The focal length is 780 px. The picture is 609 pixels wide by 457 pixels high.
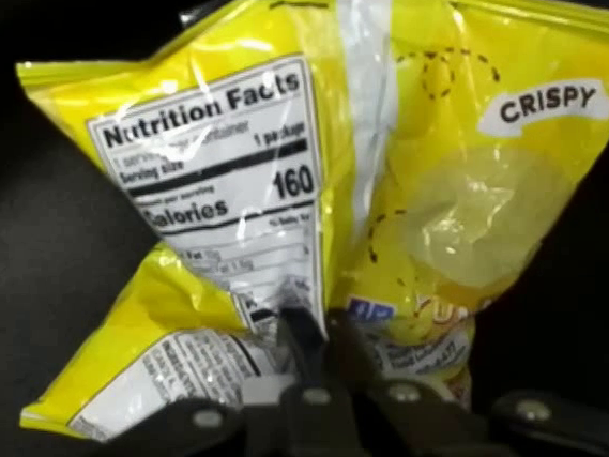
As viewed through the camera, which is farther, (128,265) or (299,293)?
(128,265)

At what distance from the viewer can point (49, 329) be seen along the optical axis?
0.211 metres

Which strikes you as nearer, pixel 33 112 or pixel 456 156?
pixel 456 156

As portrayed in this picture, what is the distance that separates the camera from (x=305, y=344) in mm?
150

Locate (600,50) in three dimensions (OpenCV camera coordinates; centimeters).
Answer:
(5.2, -3.2, 15.4)

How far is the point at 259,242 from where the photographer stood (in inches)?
6.17

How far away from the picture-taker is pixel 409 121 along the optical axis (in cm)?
15.6

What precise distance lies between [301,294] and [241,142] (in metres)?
0.034

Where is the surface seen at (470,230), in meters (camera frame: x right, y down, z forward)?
(0.032, 0.001, 0.164)

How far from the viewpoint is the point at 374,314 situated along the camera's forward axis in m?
0.170

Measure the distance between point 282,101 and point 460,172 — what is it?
3.9cm

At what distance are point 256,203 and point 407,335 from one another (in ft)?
0.150

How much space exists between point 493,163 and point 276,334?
5.4 cm

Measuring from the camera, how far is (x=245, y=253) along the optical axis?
15.7cm

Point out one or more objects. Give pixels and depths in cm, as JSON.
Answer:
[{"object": "bag", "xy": [232, 153], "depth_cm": 14.9}]

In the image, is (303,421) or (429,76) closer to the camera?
(303,421)

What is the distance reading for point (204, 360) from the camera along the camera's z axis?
0.565 feet

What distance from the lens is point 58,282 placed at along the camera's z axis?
0.211 metres
